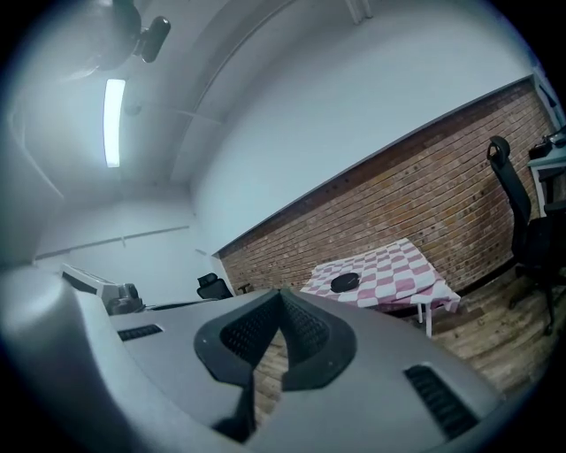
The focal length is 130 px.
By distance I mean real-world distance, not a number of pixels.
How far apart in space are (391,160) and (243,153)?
151.1 centimetres

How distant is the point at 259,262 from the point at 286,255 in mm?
478

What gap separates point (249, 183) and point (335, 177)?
940mm

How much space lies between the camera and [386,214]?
0.889 m

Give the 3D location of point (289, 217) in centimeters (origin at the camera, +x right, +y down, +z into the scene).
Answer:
(6.0, -8.2, 140.0)

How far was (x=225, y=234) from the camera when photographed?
192.1 cm

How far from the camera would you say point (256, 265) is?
6.009 ft

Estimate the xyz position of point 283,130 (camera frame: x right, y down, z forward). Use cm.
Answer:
(-0.4, -90.8, 113.0)

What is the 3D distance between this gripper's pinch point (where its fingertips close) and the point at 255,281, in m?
2.017

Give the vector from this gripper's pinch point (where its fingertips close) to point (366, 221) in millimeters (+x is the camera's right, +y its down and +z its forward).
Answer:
(679, -81, 881)

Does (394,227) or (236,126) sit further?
(236,126)

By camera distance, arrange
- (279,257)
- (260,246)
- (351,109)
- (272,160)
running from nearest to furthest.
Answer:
(351,109), (272,160), (279,257), (260,246)

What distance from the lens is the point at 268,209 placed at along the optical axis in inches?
53.90

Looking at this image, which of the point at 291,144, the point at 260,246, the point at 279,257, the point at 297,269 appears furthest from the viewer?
the point at 260,246

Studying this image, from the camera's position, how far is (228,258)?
7.341ft

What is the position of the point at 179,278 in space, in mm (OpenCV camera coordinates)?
(-1795, 920, 1883)

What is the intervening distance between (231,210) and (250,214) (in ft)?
1.300

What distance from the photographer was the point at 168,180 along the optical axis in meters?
2.265

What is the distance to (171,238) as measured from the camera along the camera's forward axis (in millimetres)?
2014

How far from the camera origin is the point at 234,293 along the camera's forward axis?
233.8cm

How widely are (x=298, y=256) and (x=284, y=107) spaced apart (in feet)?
5.069

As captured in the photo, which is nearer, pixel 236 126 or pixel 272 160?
pixel 272 160

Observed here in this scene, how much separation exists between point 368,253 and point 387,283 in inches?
20.57

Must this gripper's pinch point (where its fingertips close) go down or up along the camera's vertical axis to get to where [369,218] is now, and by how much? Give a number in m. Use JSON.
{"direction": "up", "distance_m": 0.109}

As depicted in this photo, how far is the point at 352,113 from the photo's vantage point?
782mm

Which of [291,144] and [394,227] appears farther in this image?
[291,144]

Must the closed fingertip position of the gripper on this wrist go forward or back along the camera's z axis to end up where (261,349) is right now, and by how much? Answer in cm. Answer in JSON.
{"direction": "back", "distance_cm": 3.8}
